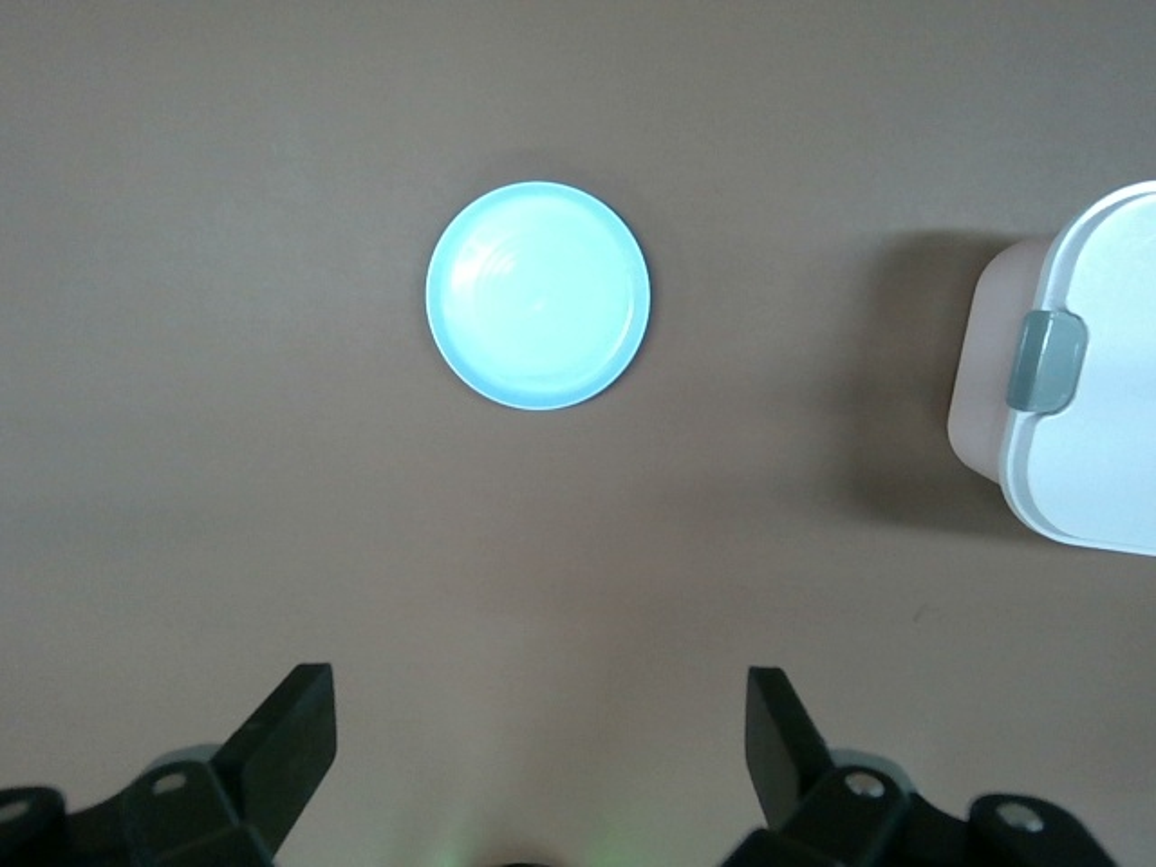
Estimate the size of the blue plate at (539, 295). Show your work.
True size ≈ 18.4 cm
Edges: (537, 183), (537, 409)
Size in the image = 409 − 183 = 226 px
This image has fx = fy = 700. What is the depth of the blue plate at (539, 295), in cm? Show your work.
Distance from the camera = focal length × true size / size in the image = 700 × 18.4 / 226 = 57.0 cm
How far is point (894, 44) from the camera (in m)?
0.551
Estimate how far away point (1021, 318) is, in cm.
47.9
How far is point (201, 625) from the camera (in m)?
0.661
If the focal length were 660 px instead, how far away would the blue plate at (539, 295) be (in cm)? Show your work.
Distance from the camera = focal length × true size / size in the image = 660 × 18.4 / 226 = 53.7 cm
